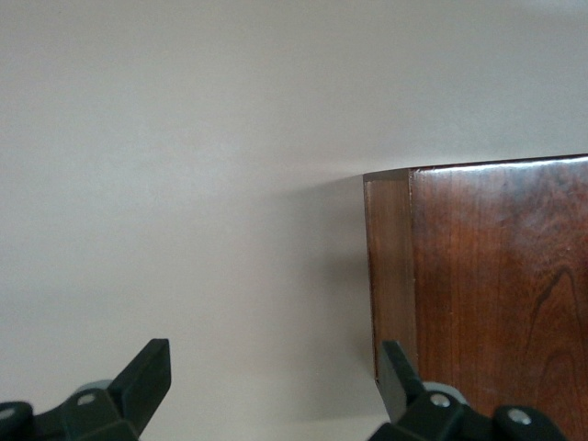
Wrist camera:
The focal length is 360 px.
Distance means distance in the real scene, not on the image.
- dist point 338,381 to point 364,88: 477 millimetres
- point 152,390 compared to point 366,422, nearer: point 152,390
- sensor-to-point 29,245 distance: 558 millimetres
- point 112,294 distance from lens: 569 millimetres
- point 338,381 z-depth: 594 millimetres
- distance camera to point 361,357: 591 millimetres
